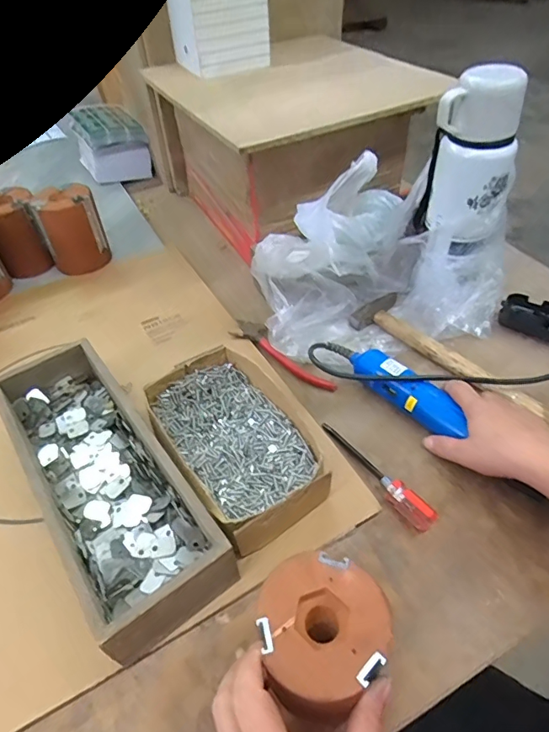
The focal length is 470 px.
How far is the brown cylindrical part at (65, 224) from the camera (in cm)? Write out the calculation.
Edge pixels: (52, 187), (83, 275)
Real span ≈ 12.9 cm
Span in the image = √((83 - 52)² + (275 - 187)²) = 93 px
Distance = focal length · real span / span in the image = 470 · 12.9 / 93 = 65.2 cm
